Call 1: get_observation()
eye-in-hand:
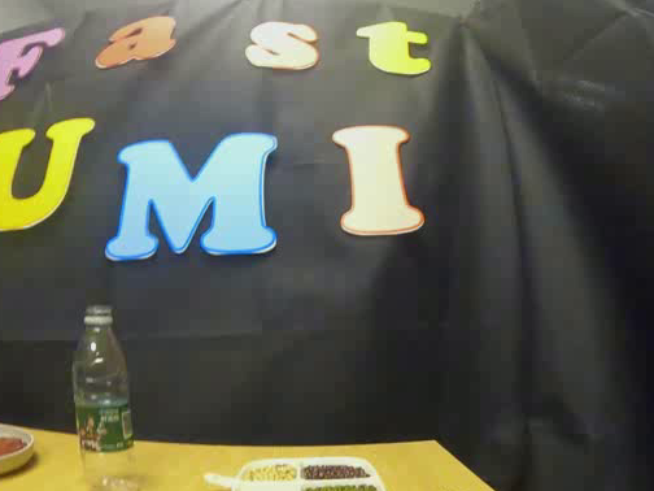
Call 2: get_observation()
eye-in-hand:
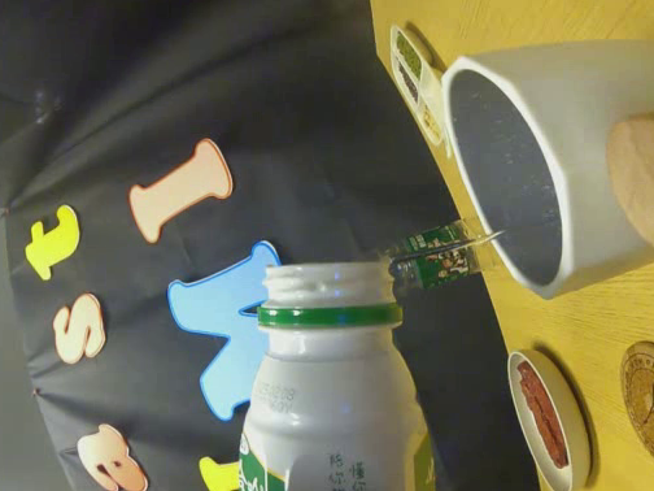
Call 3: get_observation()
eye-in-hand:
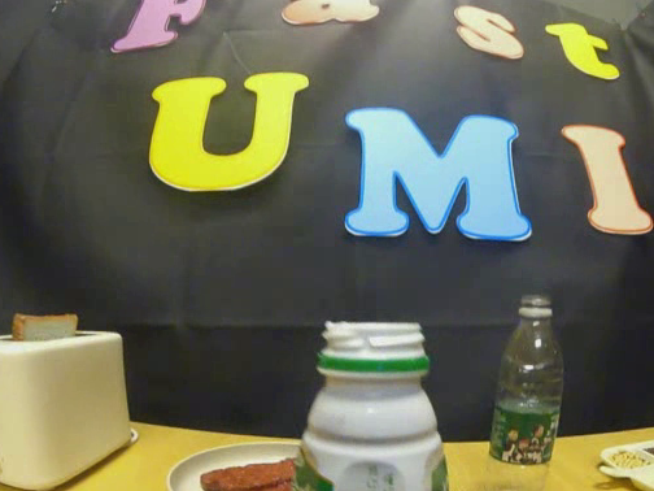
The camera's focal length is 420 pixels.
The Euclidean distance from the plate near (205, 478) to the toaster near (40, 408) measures 6.2 inches.
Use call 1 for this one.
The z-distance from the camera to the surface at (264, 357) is 27.5 inches.
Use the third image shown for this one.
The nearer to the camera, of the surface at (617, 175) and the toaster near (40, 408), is the toaster near (40, 408).
